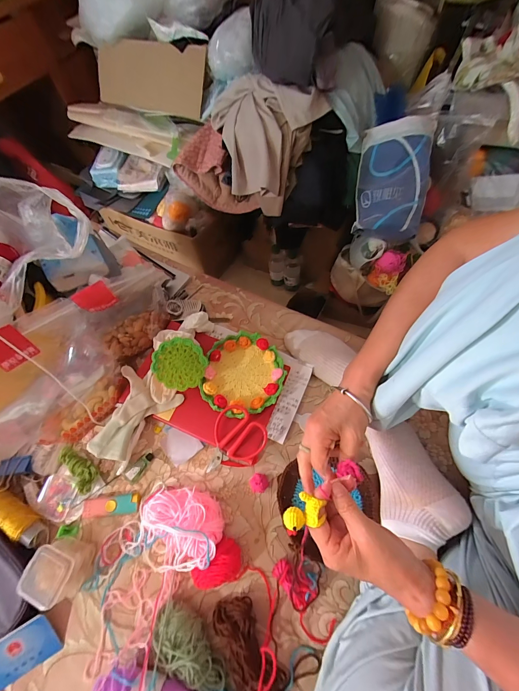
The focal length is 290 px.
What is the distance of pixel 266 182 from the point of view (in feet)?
2.57

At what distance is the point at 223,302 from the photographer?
633mm

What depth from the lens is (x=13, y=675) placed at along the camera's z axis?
0.37 meters

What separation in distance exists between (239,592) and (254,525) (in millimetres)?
80

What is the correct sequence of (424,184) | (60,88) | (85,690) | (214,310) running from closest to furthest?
(85,690), (214,310), (424,184), (60,88)

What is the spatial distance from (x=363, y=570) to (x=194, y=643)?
23.5cm

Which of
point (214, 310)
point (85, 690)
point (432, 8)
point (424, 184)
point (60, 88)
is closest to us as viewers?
point (85, 690)

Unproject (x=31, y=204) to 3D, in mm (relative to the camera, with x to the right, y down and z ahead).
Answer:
(-294, -182, 380)

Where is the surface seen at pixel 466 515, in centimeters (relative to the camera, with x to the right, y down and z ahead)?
(26.8, 22.1, 38.2)

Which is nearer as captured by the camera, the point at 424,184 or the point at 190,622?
the point at 190,622

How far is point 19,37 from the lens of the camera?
3.097 feet

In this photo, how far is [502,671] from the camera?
0.780 ft

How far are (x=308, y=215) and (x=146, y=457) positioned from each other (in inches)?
28.89

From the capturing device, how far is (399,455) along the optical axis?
1.433 feet

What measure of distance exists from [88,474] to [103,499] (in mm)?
44

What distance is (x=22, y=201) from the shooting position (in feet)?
1.25

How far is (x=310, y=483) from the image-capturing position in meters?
0.36

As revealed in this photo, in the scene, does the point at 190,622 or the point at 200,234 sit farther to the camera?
the point at 200,234

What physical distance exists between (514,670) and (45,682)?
522mm

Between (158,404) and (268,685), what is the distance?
37.2 centimetres

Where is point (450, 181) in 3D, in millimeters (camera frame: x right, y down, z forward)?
(502, -433, 776)

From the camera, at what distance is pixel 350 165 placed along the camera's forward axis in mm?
827

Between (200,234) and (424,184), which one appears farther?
(200,234)
